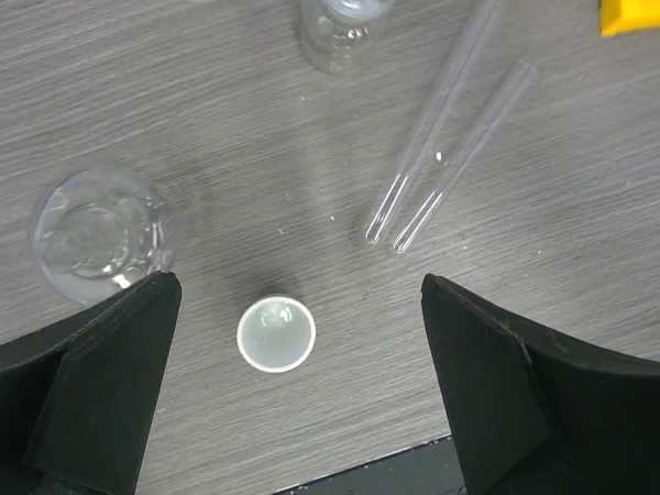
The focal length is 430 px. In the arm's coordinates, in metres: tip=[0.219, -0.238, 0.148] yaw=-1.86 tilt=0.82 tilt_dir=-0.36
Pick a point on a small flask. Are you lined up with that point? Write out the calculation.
Small flask: pixel (348, 0)
Where the gripper would land if lowered vertically: (287, 249)
Error right in the picture ~ 0.024 m
Error up in the picture ~ 0.118 m
Picture right, in the arm's axes = (cos(yaw), sin(yaw)) = (cos(-1.86), sin(-1.86)) = (-0.285, -0.958)
Picture up, in the arm's axes = (-sin(yaw), cos(yaw)) = (0.958, -0.285)
Move = error right * picture right + error up * picture up = 0.024 * (-0.285, -0.958) + 0.118 * (0.958, -0.285) = (0.106, -0.057) m
New position = tip + move = (0.219, -0.238) + (0.106, -0.057) = (0.325, -0.295) m
Distance to move = sqrt(0.106**2 + (-0.057)**2) = 0.120 m
Lined up (within 0.02 m)? 0.120 >= 0.02, so no
